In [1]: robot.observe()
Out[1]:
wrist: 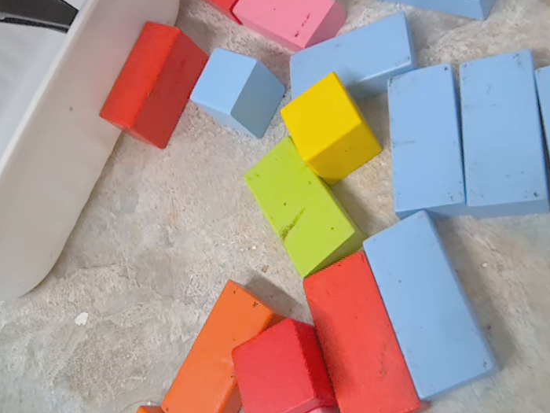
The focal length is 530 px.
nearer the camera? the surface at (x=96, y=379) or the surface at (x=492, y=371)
surface at (x=492, y=371)

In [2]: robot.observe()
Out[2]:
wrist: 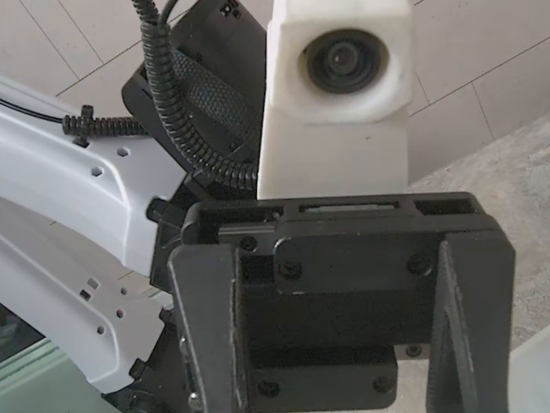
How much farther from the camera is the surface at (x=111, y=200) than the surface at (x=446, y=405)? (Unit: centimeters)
13.6

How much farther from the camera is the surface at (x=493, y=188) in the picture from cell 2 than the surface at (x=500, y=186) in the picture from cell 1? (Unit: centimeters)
39.1

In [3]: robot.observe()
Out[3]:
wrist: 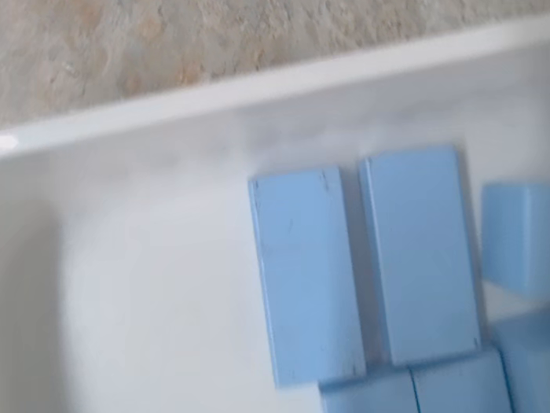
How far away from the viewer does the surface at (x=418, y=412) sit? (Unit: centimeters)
15.9

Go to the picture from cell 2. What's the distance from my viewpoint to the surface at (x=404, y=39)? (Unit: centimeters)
13.7

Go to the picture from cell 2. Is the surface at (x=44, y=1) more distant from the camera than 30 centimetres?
yes

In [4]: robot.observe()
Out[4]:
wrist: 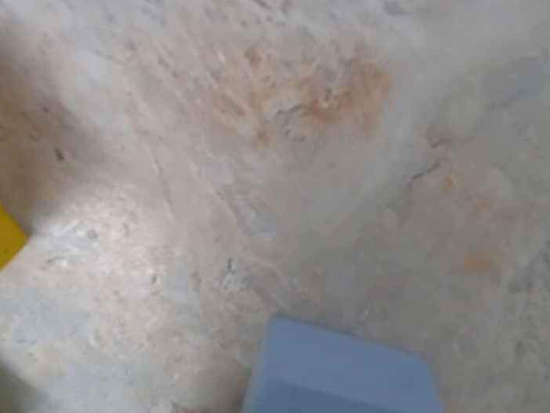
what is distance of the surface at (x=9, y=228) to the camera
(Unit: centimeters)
9.1

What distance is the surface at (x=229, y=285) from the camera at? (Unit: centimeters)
9.4

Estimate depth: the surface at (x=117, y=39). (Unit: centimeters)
8.0

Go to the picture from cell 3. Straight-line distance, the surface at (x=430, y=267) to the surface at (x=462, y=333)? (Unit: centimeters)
2.1

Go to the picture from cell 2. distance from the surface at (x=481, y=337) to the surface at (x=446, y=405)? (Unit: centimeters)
3.0

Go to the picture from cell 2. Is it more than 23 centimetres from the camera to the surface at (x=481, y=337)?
no

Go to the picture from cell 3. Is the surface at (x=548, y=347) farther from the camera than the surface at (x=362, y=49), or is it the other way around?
surface at (x=362, y=49)

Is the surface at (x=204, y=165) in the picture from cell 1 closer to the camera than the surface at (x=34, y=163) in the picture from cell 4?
no

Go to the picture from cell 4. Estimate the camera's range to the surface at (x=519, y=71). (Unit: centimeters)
7.8

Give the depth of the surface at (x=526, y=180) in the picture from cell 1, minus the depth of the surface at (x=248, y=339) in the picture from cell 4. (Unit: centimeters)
9.6

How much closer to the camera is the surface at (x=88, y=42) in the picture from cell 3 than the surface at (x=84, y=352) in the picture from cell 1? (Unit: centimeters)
12.4

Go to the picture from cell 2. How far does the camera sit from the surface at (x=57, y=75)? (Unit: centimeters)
65.1

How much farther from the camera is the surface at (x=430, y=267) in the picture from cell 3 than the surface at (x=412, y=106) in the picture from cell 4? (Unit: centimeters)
7.3

